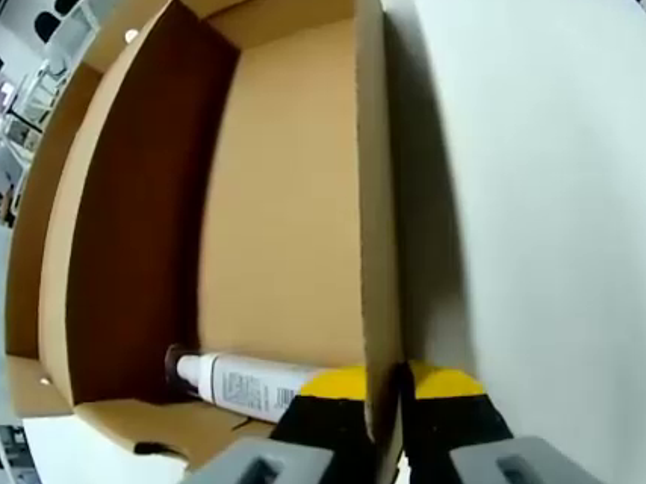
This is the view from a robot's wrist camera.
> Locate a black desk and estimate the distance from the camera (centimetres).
not in frame
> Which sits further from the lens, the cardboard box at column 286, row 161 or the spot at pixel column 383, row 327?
cardboard box at column 286, row 161
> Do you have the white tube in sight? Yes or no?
yes
